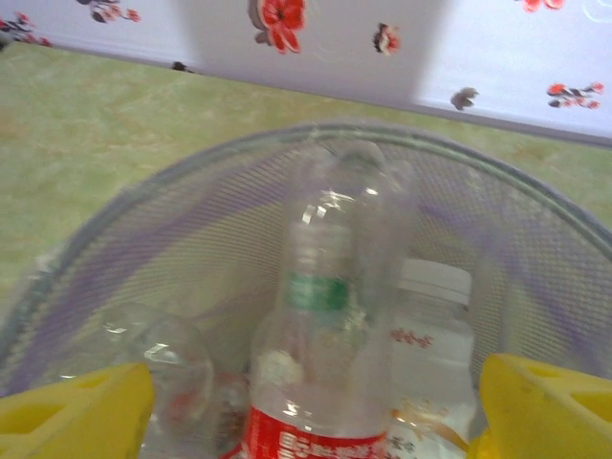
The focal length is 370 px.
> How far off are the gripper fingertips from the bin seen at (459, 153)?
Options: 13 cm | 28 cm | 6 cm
13 cm
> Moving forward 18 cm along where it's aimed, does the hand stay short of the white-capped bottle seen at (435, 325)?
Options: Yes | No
No
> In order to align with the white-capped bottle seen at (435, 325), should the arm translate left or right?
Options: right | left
right
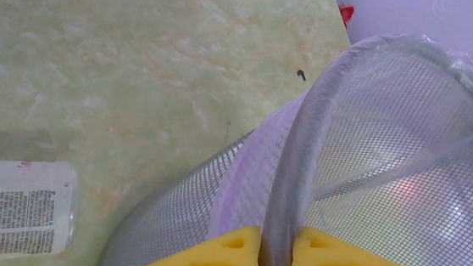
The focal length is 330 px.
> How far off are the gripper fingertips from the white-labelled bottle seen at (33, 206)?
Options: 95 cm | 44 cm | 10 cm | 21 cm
21 cm
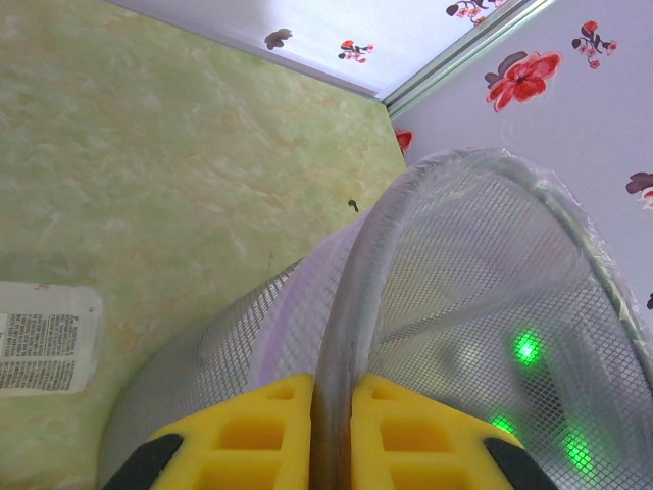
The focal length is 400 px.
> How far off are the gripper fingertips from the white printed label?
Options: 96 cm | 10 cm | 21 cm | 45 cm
21 cm
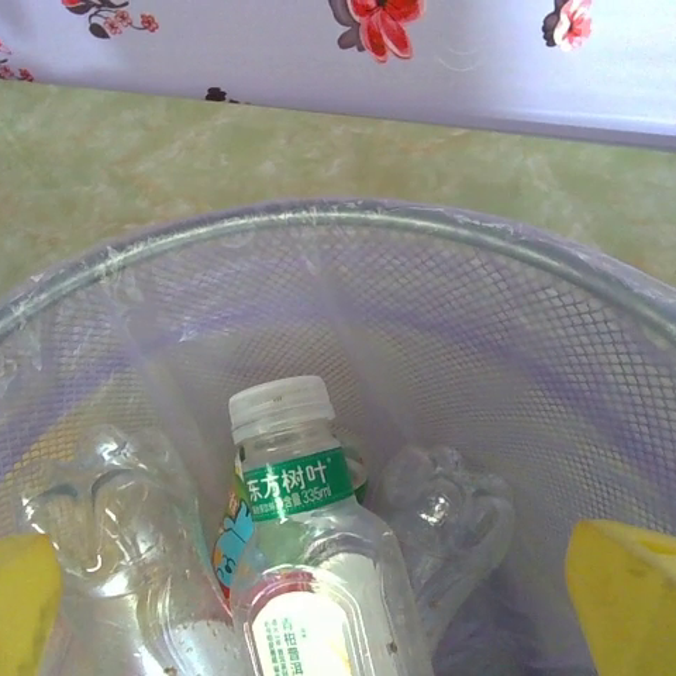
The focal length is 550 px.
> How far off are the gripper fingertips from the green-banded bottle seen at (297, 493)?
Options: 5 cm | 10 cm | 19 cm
10 cm
